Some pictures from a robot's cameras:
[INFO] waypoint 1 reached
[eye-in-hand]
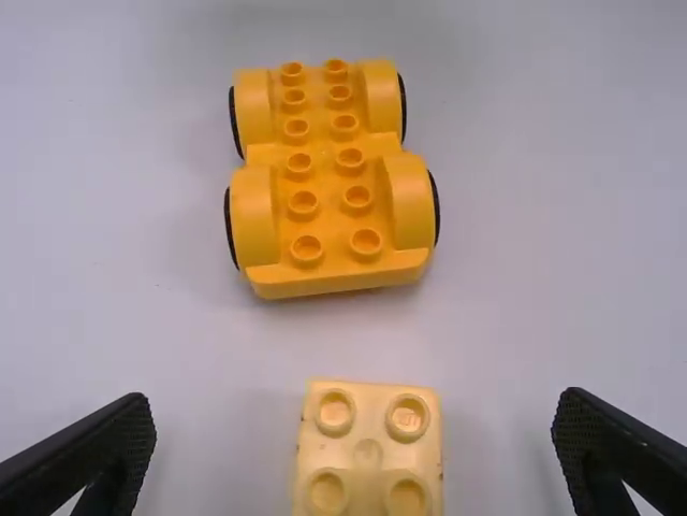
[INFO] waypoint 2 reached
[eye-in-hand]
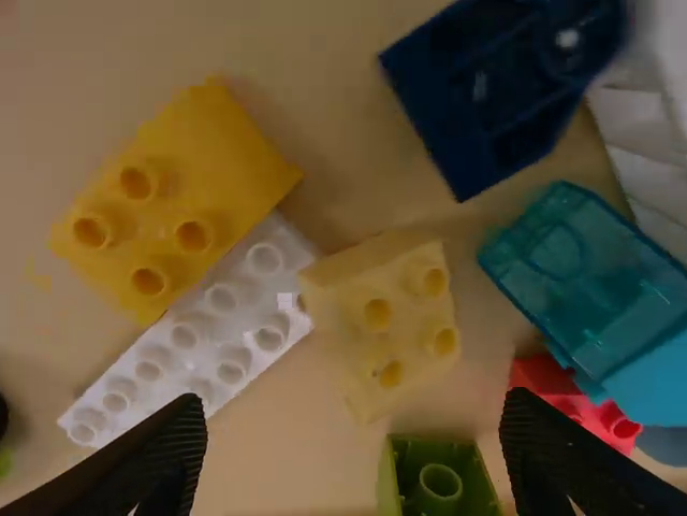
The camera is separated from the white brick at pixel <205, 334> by 12.1cm.
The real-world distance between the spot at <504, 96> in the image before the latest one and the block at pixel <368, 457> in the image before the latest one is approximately 16.1cm.
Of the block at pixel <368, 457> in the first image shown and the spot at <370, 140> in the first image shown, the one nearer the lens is the block at pixel <368, 457> in the first image shown.
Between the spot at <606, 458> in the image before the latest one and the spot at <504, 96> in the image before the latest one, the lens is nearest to the spot at <606, 458> in the image before the latest one.
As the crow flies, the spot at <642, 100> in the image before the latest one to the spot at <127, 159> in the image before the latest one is 21.8cm.
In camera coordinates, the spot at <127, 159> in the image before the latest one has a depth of 16.2cm.
